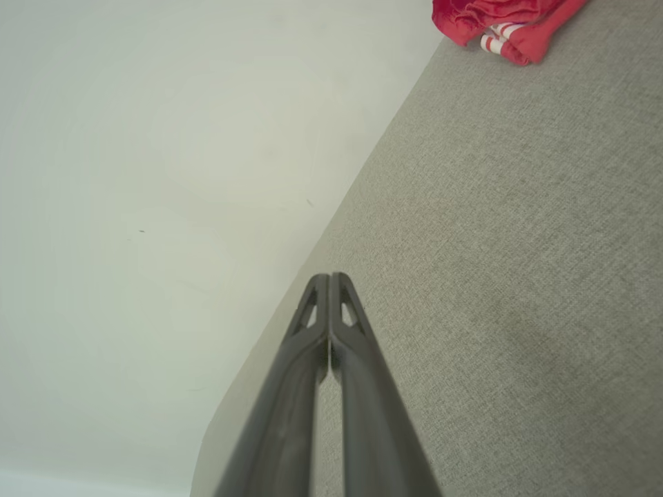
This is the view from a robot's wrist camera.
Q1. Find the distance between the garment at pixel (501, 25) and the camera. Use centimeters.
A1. 23.2 centimeters, roughly.

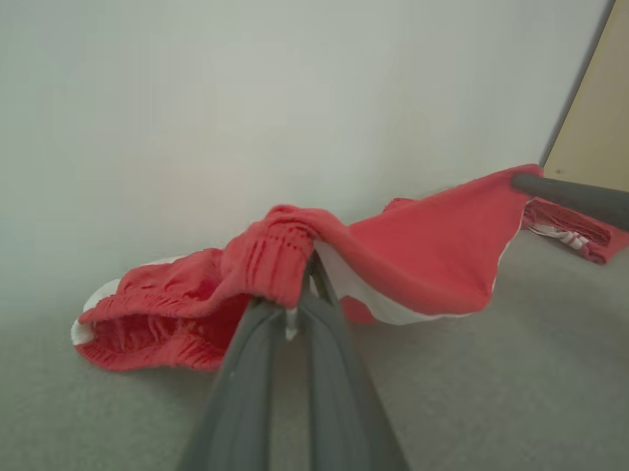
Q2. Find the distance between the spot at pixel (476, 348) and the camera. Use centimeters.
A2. 24.5 centimeters, roughly.

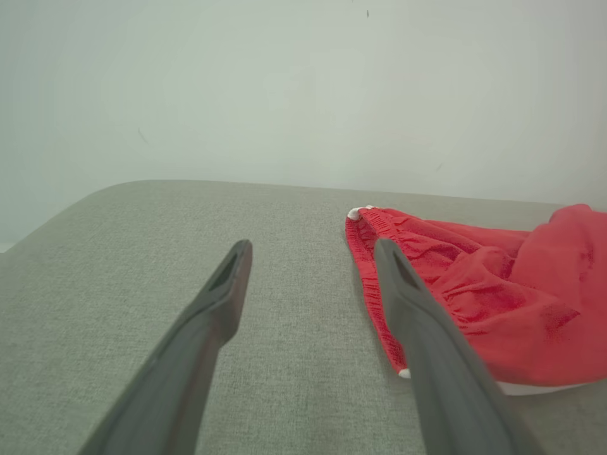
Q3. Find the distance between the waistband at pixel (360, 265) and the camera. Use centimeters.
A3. 27.5 centimeters, roughly.

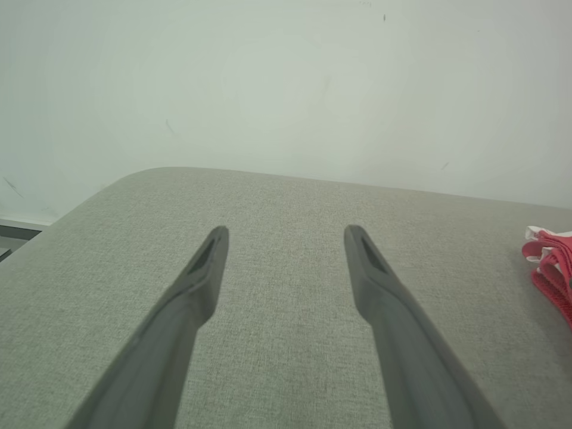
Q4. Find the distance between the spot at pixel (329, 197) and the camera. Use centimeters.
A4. 40.1 centimeters, roughly.

